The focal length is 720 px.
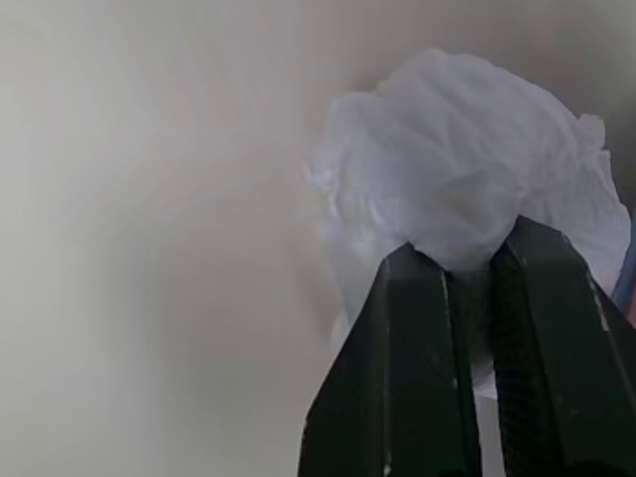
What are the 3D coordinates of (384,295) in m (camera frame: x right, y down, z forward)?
(0.007, 0.006, 0.074)

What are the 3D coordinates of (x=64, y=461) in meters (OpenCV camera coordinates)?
(-0.041, 0.036, 0.124)

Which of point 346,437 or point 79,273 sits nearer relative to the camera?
point 346,437

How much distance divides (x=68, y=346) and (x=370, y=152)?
63 mm

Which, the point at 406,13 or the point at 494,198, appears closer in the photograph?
the point at 494,198

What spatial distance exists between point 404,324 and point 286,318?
0.205ft

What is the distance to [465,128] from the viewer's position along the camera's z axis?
0.090m

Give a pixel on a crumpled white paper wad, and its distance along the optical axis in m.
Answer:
(457,180), 0.084 m

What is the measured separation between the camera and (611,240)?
10.3 centimetres

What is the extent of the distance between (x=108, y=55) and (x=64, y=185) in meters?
0.023

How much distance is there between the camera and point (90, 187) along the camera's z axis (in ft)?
0.409

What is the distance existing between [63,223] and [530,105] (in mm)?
78

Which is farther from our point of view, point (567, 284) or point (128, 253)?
point (128, 253)

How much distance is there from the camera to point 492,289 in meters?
0.080

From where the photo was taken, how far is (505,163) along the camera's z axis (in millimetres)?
87

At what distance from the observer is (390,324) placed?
0.070 m

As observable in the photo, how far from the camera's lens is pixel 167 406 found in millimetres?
127

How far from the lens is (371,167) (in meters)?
0.092
